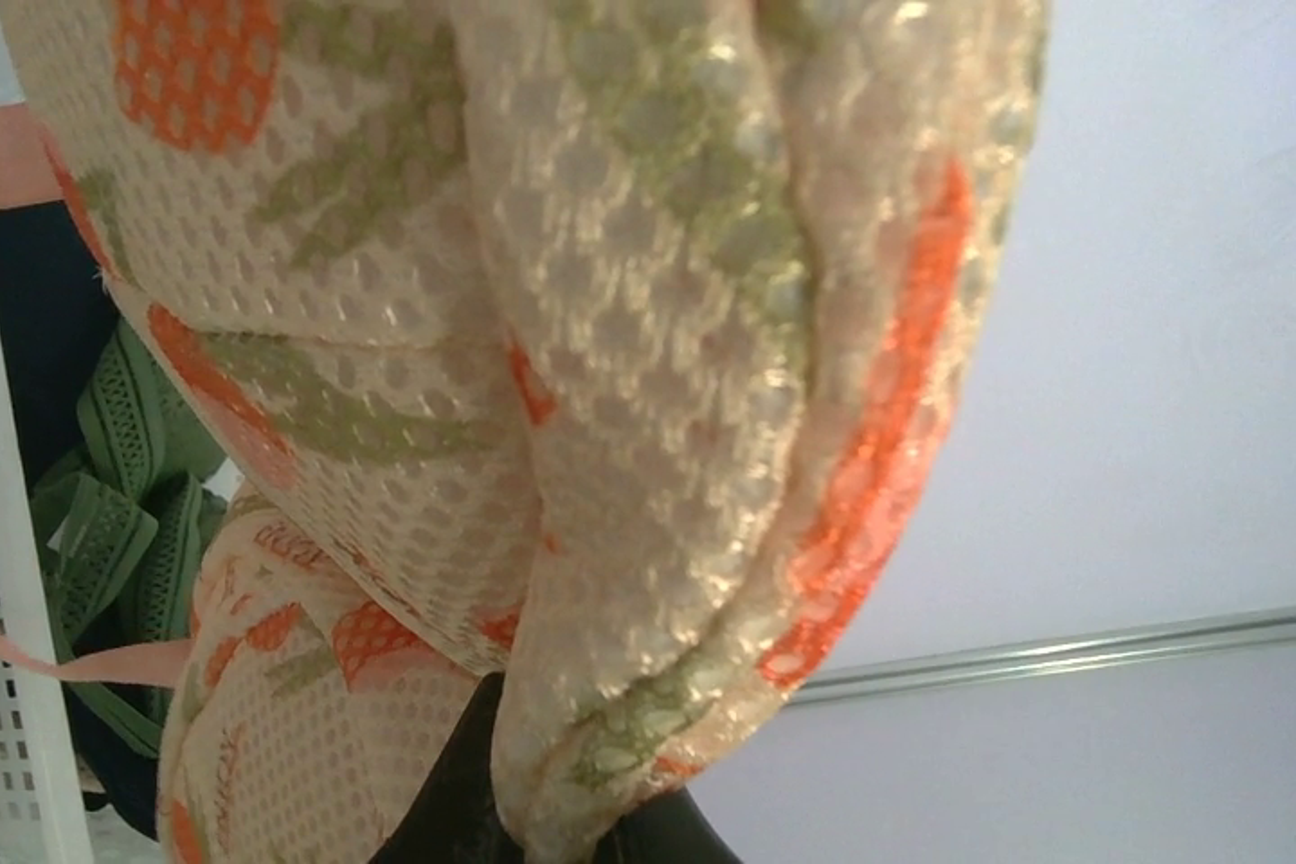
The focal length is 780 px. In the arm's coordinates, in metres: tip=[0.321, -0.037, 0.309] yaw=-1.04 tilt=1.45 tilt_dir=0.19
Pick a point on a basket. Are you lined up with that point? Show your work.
Basket: pixel (6, 760)
Where the gripper would land, going straight down: (397, 734)
Offset right in the picture ≈ 0.100 m (as if seen from straight overhead; perspective puts the point's pixel left of the landing spot)
Offset up in the picture ≈ 0.060 m (as if seen from straight overhead; perspective puts the point's pixel below the landing spot)
Picture right, in the arm's axes = (cos(yaw), sin(yaw)) = (cos(-1.04), sin(-1.04)) = (0.506, -0.862)
Picture up, in the arm's axes = (-sin(yaw), cos(yaw)) = (0.862, 0.506)
Move = offset right × picture right + offset up × picture up = 0.100 × (0.506, -0.862) + 0.060 × (0.862, 0.506) = (0.102, -0.056) m
Goal = tip + move = (0.321, -0.037) + (0.102, -0.056) = (0.423, -0.093) m
Length of the move = √(0.102² + (-0.056)²) = 0.116 m
Lined up (within 0.02 m)? 0.116 ≥ 0.02, so no
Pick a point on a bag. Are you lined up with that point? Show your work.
Bag: pixel (546, 256)
Where the gripper would land, going straight down: (397, 734)
Offset right in the picture ≈ -0.057 m (as if seen from straight overhead; perspective puts the point's pixel right of the landing spot)
Offset up in the picture ≈ 0.007 m
Picture right, in the arm's axes = (cos(yaw), sin(yaw)) = (cos(-1.04), sin(-1.04)) = (0.506, -0.862)
Picture up, in the arm's axes = (-sin(yaw), cos(yaw)) = (0.862, 0.506)
Move = offset right × picture right + offset up × picture up = -0.057 × (0.506, -0.862) + 0.007 × (0.862, 0.506) = (-0.023, 0.053) m
Goal = tip + move = (0.321, -0.037) + (-0.023, 0.053) = (0.298, 0.016) m
Length of the move = √((-0.023)² + 0.053²) = 0.058 m
Lined up (within 0.02 m)? 0.058 ≥ 0.02, so no
